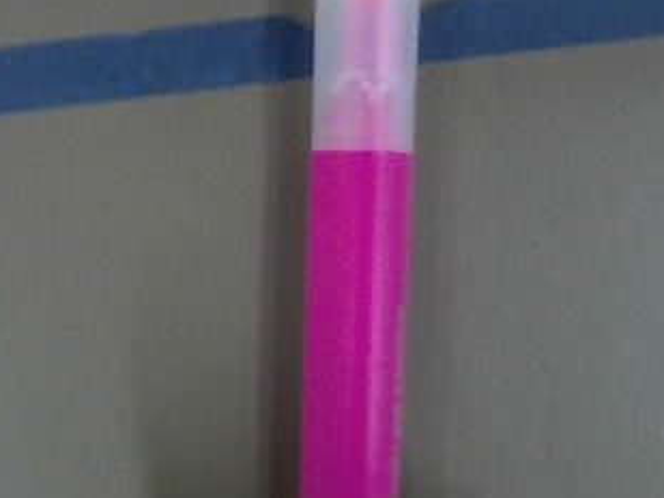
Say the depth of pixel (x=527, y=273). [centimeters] 16.3 cm
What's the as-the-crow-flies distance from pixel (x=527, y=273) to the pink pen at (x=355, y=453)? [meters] 0.041 m
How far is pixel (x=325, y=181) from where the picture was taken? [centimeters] 14.9 cm
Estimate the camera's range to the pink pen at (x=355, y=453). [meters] 0.150 m
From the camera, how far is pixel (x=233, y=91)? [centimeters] 15.6 cm
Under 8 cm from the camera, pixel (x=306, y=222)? No
